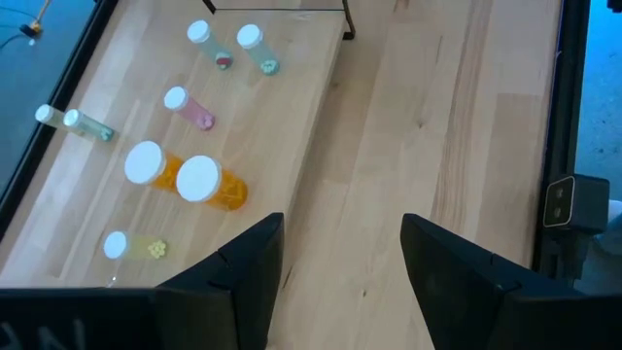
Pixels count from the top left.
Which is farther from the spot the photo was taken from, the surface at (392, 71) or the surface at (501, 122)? The surface at (392, 71)
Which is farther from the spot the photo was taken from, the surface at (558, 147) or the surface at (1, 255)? The surface at (1, 255)
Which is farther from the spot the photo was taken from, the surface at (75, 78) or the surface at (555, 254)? The surface at (75, 78)
